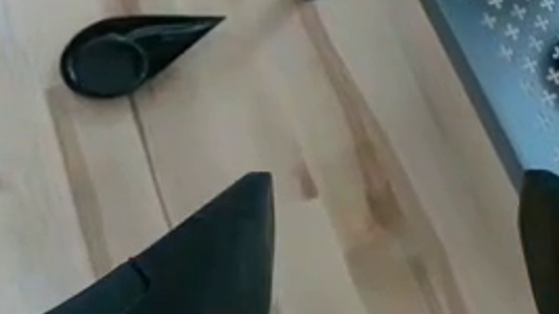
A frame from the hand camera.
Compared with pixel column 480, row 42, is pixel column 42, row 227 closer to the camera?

no

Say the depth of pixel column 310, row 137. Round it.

about 17 inches

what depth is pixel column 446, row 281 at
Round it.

about 16 inches

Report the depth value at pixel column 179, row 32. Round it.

about 16 inches

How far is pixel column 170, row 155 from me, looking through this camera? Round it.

about 16 inches

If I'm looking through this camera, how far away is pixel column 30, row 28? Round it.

about 17 inches

